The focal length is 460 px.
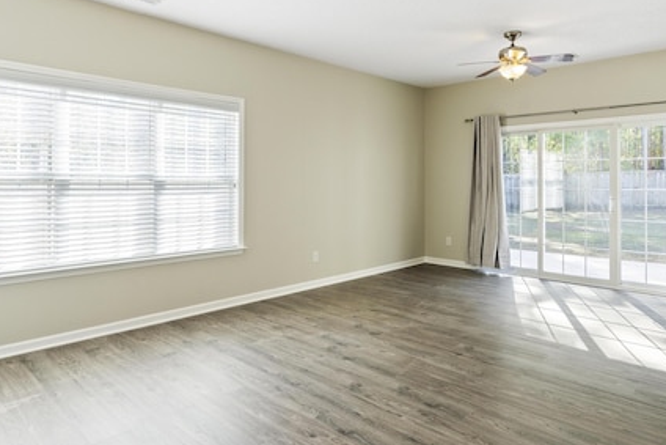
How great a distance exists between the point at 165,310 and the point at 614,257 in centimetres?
515

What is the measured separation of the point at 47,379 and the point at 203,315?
5.18ft

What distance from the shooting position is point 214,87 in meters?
4.72

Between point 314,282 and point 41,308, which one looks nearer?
point 41,308

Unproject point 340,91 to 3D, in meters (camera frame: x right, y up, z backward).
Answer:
(0.10, 1.73, -6.02)

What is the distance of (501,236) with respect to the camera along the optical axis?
641 centimetres

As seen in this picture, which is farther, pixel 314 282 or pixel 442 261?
pixel 442 261

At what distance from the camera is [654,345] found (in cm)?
372

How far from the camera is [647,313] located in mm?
4573

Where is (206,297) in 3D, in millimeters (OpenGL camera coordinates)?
(-1263, -745, -4825)

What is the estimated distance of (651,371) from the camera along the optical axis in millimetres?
3213

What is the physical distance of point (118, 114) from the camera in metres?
4.12

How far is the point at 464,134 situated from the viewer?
22.5 ft

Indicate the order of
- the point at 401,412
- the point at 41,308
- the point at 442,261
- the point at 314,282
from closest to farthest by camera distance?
the point at 401,412 → the point at 41,308 → the point at 314,282 → the point at 442,261

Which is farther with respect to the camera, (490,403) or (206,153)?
(206,153)

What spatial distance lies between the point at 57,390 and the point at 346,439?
1.89 meters

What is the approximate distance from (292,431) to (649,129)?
5245 millimetres

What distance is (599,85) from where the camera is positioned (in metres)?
5.48

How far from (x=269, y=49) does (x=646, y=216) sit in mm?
4816

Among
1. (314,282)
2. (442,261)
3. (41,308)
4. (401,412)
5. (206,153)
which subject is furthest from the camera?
(442,261)

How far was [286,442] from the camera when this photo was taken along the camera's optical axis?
2473mm

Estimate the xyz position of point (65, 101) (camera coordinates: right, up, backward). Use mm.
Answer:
(-2157, 989, -3808)

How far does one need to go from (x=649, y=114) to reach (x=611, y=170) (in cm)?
76
